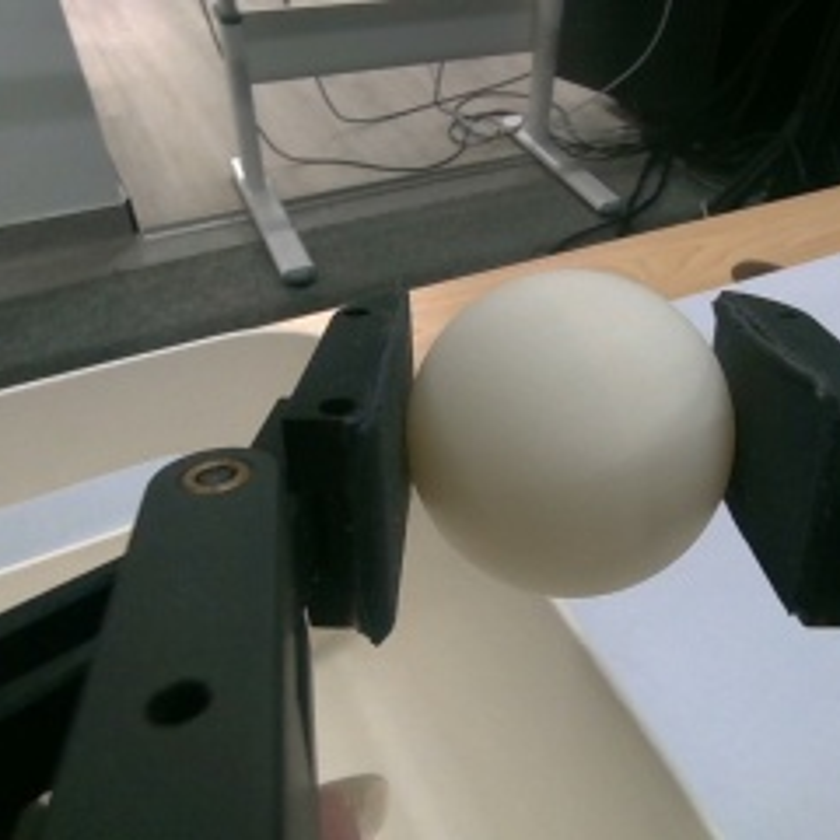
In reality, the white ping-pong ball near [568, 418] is 45mm wide.
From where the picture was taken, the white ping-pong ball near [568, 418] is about 97mm away.
